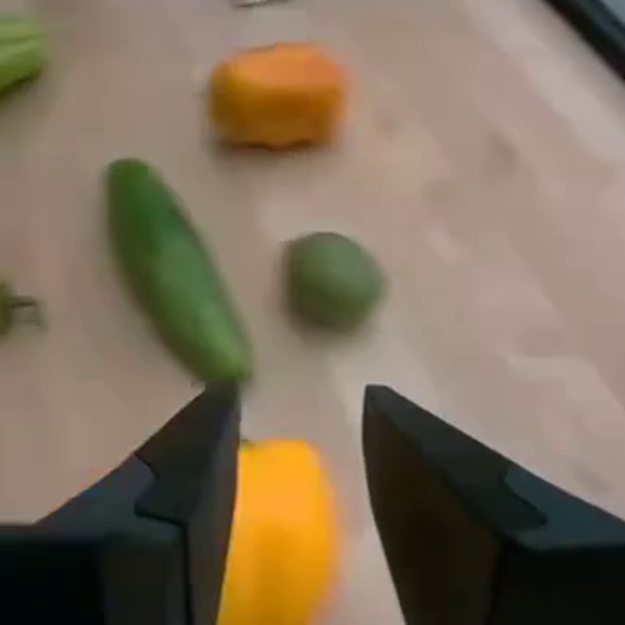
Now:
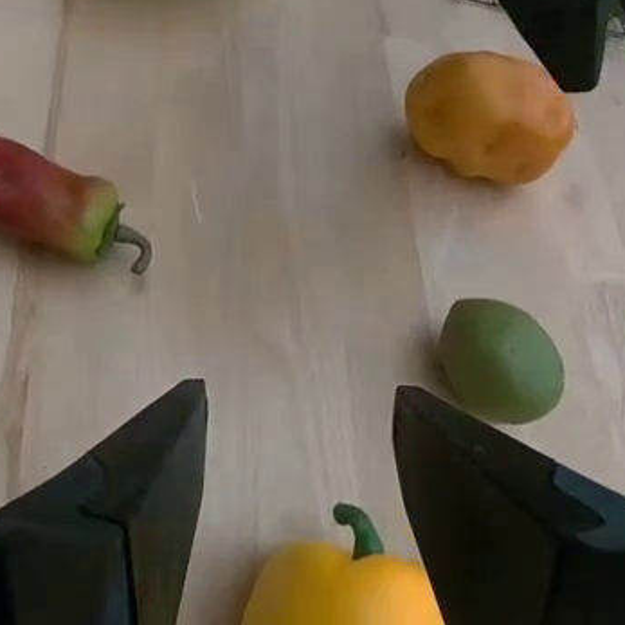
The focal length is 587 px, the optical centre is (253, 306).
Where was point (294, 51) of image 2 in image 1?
[118, 110]
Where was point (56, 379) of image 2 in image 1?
[3, 423]
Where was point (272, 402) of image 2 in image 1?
[170, 380]
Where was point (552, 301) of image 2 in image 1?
[385, 215]
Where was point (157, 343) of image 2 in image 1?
[70, 370]
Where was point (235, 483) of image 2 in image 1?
hidden
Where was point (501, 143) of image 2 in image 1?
[285, 113]
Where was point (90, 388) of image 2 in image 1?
[29, 420]
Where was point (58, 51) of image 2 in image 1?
out of view
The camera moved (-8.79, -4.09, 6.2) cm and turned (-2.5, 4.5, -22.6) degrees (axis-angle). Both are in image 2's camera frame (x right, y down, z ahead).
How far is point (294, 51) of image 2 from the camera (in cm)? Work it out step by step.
Match in image 1: (118, 110)
Lens distortion: small
With the camera's turn undone = (118, 110) rotated by (2.5, -4.5, 22.6) degrees = (161, 31)
Shift in x = 161 - 294 = -133 px
Pixels from centre = 161 - 253 = -92 px
Depth = (focal length · move right - pixels from centre · move ahead) / shift = (587 · (-8.79) - (-92) · 6.2) / (-133) = (-5159.73 - (-570.4)) / (-133) = -4589.33 / (-133) = 34.5 cm
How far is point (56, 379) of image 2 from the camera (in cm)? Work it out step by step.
Match in image 1: (3, 423)
Lens distortion: small
With the camera's turn undone = (3, 423) rotated by (2.5, -4.5, 22.6) degrees = (-73, 284)
Shift in x = -73 - 56 = -129 px
Pixels from centre = -73 - 253 = -326 px
Depth = (focal length · move right - pixels from centre · move ahead) / shift = (587 · (-8.79) - (-326) · 6.2) / (-129) = (-5159.73 - (-2021.2)) / (-129) = -3138.53 / (-129) = 24.3 cm
